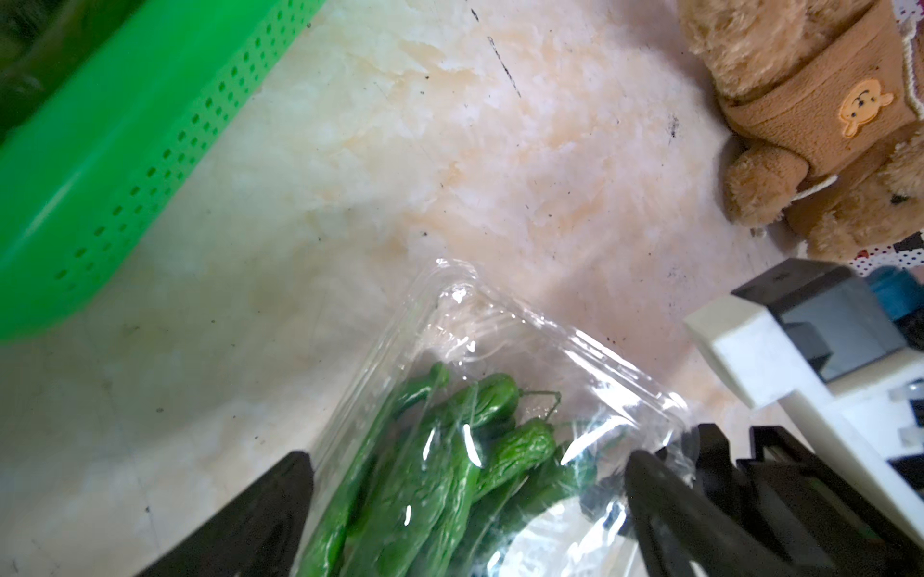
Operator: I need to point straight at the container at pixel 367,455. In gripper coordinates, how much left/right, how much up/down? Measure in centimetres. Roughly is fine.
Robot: It's 4 cm left and 3 cm down in the gripper's frame.
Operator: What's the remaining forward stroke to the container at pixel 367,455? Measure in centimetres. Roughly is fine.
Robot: Approx. 3 cm.
